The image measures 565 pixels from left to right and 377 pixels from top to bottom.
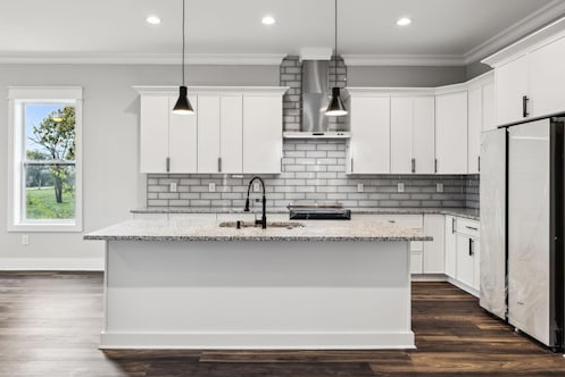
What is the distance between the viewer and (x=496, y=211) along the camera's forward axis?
3.79 meters

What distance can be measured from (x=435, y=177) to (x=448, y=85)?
119 centimetres

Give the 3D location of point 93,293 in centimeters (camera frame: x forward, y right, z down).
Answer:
(447, -199, 111)

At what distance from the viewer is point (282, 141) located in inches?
214

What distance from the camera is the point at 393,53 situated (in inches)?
220

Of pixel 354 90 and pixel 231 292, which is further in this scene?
pixel 354 90

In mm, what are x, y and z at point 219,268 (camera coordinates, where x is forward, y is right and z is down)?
(3078, -451, 574)

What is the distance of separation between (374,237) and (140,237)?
1544mm

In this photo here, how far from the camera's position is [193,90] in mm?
5210

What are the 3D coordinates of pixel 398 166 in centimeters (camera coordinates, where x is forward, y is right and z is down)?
(542, 144, -28)

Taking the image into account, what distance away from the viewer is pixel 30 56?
5.45 m

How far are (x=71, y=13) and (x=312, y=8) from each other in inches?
93.9

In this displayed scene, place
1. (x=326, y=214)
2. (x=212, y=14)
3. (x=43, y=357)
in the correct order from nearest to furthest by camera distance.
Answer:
(x=43, y=357) → (x=212, y=14) → (x=326, y=214)

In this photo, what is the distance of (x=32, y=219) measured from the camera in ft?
18.6

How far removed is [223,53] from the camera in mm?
5466

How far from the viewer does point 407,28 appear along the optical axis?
4.69m

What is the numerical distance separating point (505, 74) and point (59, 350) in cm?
421

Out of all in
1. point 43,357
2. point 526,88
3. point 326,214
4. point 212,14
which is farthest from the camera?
point 326,214

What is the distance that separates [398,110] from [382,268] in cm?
284

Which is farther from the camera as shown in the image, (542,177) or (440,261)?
(440,261)

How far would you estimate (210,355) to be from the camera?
2962 millimetres

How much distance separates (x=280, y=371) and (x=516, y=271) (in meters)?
2.08

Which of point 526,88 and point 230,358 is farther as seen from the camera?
point 526,88
